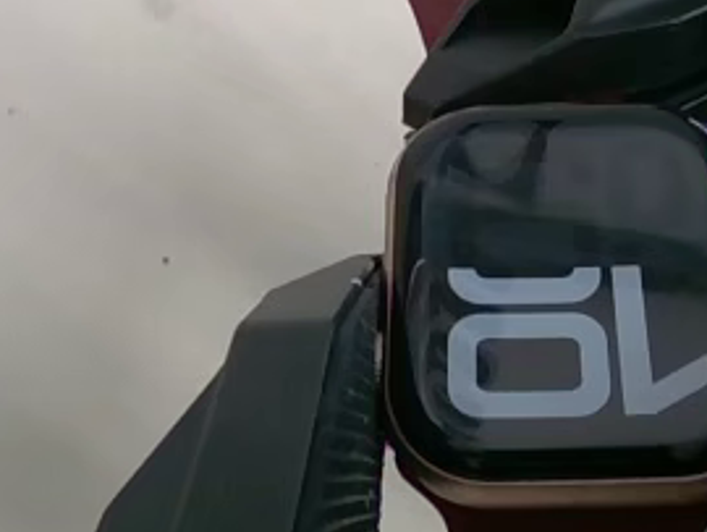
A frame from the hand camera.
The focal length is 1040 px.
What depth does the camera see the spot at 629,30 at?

Seen from the camera, the spot at 629,30 lies at a depth of 10.3cm.

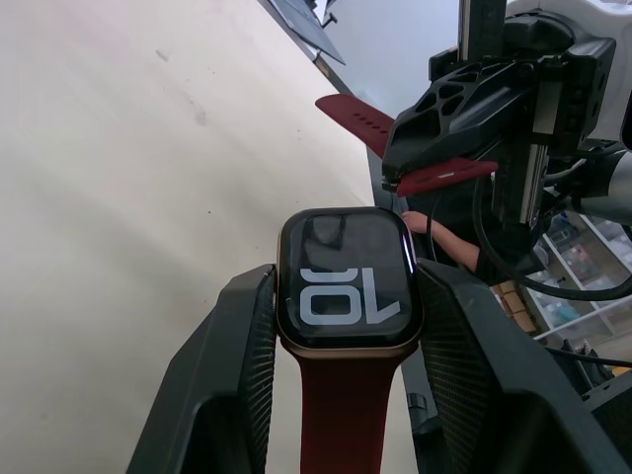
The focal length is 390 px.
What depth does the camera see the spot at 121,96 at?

Seen from the camera, the spot at 121,96 lies at a depth of 21.8cm.

